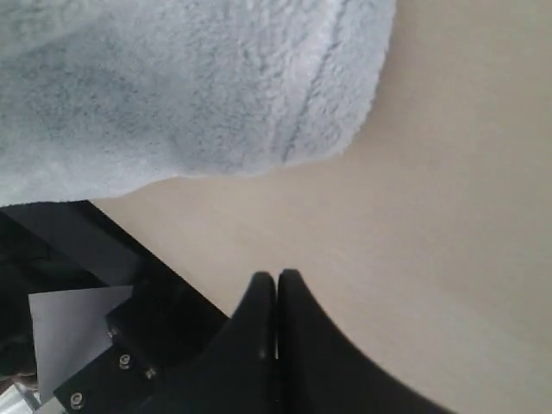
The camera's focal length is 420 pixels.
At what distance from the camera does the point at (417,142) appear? 0.132 meters
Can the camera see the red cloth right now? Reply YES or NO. NO
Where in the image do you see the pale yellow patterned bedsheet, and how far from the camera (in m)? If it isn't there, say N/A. N/A
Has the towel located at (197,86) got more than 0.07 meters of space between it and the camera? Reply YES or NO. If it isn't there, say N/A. YES
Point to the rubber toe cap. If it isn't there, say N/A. N/A
